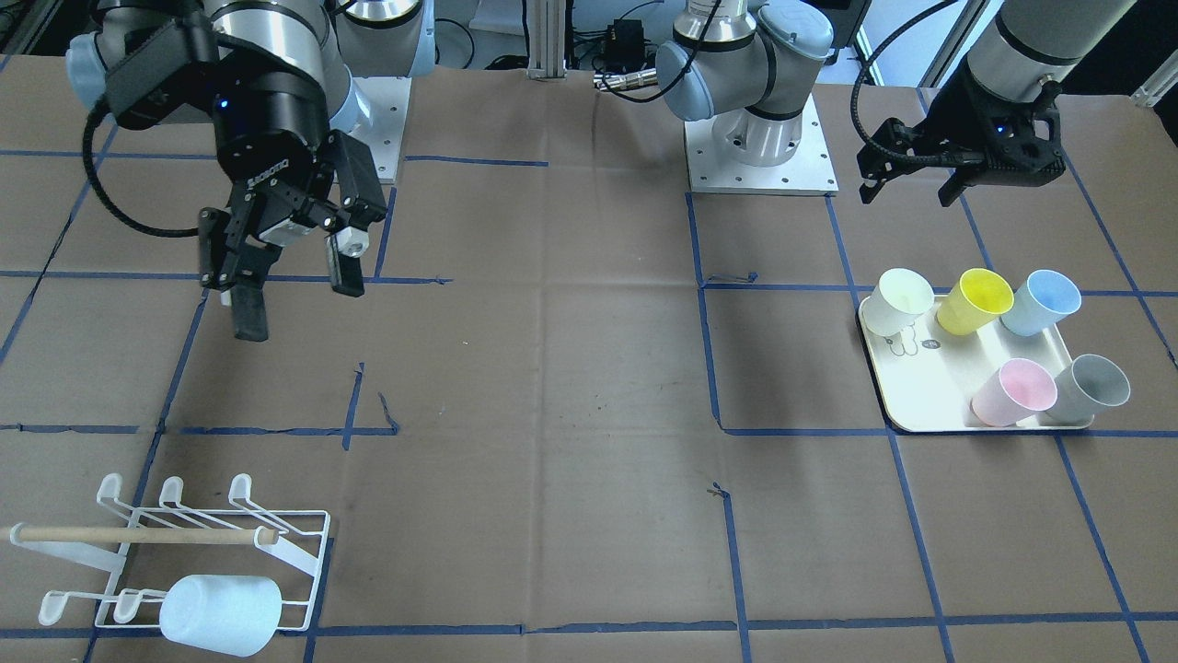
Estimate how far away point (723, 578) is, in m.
0.773
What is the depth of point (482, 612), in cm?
74.1
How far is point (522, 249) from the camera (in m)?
0.999
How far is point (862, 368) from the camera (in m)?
0.923
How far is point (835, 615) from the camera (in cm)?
75.8
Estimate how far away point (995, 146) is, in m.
0.574
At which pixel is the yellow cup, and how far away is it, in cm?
(978, 297), 93.7 cm
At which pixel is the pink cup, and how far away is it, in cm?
(1022, 389), 87.3 cm
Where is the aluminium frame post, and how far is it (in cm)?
(546, 18), 109.0 cm
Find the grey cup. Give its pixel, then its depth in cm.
(1090, 384), 88.0 cm
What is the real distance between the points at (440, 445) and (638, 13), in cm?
205.7
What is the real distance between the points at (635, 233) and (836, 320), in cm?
33.5
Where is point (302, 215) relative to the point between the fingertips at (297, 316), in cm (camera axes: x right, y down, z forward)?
0.2, -6.6, 0.2
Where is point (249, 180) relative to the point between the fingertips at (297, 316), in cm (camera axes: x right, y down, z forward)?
-4.4, -9.5, 2.3
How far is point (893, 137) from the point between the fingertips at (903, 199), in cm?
12.1
